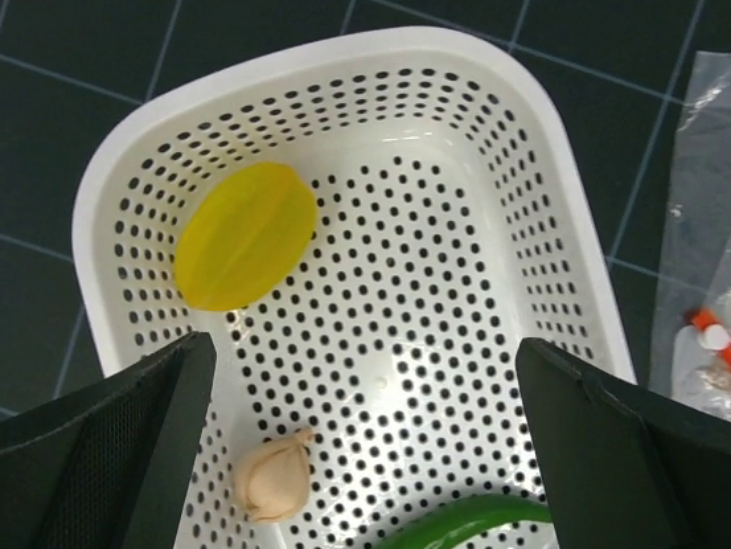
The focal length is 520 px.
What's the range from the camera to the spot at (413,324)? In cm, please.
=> 32.4 centimeters
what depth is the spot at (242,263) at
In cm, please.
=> 27.7 centimeters
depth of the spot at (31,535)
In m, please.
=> 0.069 meters
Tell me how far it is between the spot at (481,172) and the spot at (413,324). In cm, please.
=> 10.2 centimeters
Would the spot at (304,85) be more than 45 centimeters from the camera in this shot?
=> No
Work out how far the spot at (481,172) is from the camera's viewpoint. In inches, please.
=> 12.3 inches
